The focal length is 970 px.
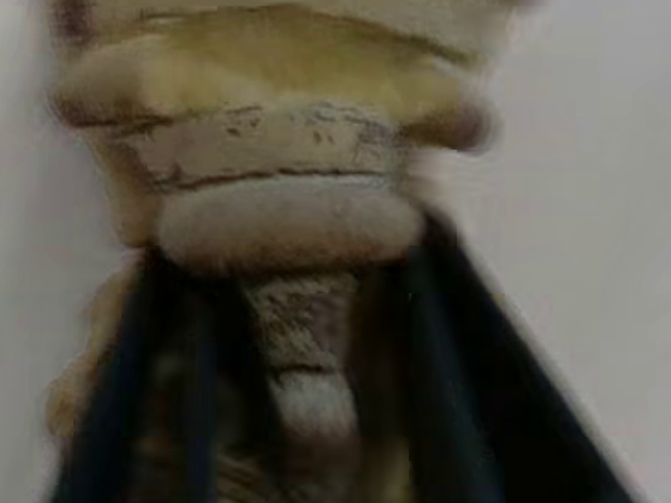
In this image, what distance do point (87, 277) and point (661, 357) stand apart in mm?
137

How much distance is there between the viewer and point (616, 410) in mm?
237

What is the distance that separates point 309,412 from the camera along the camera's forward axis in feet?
0.32

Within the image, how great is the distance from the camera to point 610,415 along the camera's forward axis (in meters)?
0.24

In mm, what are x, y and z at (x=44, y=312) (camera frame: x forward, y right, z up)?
(184, -57, -12)

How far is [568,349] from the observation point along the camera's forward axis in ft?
0.75

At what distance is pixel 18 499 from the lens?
0.19 metres

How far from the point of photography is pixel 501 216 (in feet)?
0.71

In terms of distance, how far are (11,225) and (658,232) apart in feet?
0.47

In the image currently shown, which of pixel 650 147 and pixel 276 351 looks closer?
pixel 276 351

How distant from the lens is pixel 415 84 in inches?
3.93

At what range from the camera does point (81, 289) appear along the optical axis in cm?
18.6

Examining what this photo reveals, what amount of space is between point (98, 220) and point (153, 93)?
9.4cm

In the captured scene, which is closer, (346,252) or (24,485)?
(346,252)

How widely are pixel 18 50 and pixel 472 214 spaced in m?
0.10

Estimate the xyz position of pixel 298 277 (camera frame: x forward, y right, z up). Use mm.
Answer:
(99, -4, -3)

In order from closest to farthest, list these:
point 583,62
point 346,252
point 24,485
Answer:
1. point 346,252
2. point 24,485
3. point 583,62

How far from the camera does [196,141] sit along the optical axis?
9.7 cm

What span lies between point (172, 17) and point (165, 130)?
0.45 inches

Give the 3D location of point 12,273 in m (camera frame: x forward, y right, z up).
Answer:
(0.181, -0.062, -0.004)

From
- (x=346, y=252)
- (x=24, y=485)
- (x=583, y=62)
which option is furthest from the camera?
(x=583, y=62)

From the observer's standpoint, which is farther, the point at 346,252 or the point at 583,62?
the point at 583,62

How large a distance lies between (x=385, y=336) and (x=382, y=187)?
1.6 centimetres
